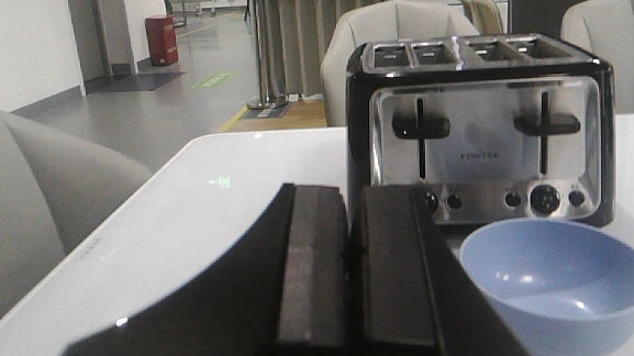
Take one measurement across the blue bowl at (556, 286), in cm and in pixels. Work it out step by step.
Physical span ≈ 12.9 cm
Opposite edges: (516, 220), (620, 345)
Span in the image = sqrt((620 - 516)^2 + (345 - 220)^2) = 163 px
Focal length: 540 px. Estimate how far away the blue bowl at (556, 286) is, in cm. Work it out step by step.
Depth = focal length * physical span / span in the image = 540 * 12.9 / 163 = 42.7 cm
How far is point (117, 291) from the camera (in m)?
0.50
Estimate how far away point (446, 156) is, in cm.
52.5
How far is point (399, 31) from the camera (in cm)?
162.9
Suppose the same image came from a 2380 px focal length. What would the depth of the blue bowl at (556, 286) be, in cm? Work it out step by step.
Depth = focal length * physical span / span in the image = 2380 * 12.9 / 163 = 188.4 cm
